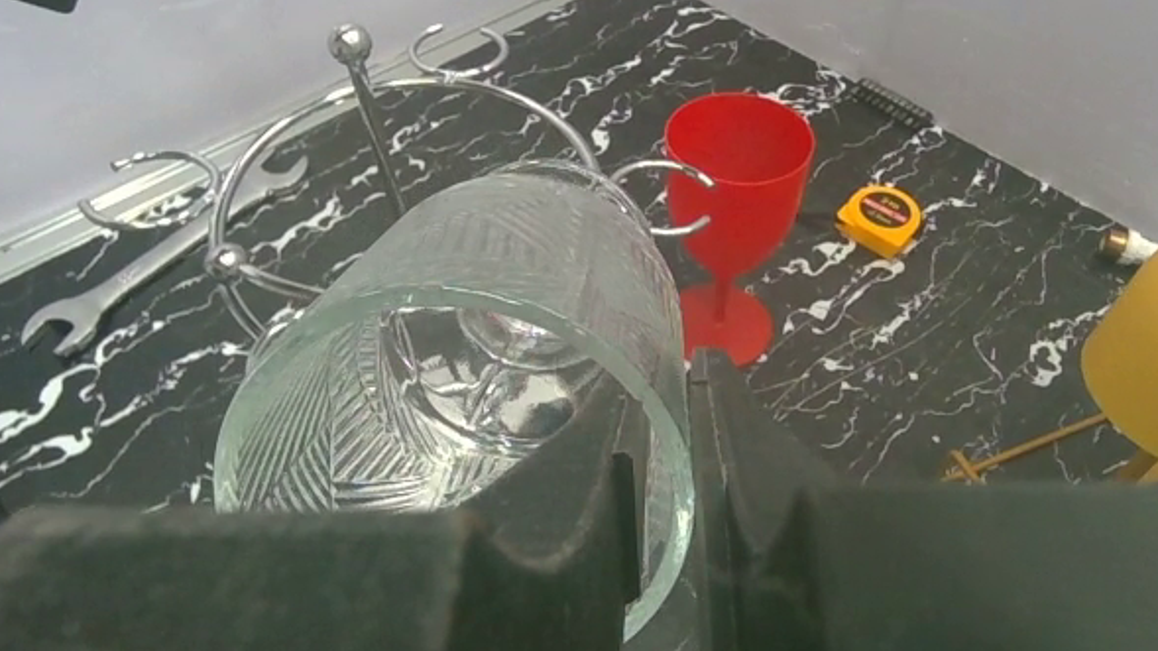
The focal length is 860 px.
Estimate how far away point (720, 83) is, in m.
0.79
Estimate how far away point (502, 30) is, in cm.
83.9
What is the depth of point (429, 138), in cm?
71.2
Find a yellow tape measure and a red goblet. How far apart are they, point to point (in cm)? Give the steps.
Yellow tape measure: at (879, 217), depth ≈ 65.7 cm
Red goblet: at (740, 136), depth ≈ 51.6 cm
Offset across the image ≈ 12.5 cm
Depth offset = 65.7 - 51.6 = 14.1 cm
Distance = √(offset across the image² + depth offset²) = √(12.5² + 14.1²) = 18.8 cm
